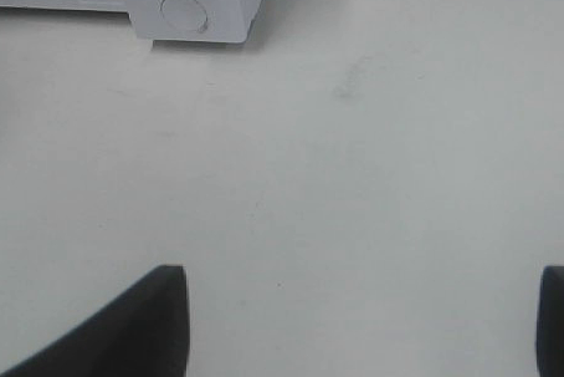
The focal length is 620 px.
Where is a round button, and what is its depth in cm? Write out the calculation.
Location: (184, 14)
Edge pixels: (162, 13), (206, 13)
Size in pixels = 206 - 162 = 44 px
True size ≈ 3.7 cm
Depth = focal length × true size / size in pixels = 620 × 3.7 / 44 = 52.1 cm
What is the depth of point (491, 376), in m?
0.350
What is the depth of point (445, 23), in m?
0.567
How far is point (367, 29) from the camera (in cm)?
56.1
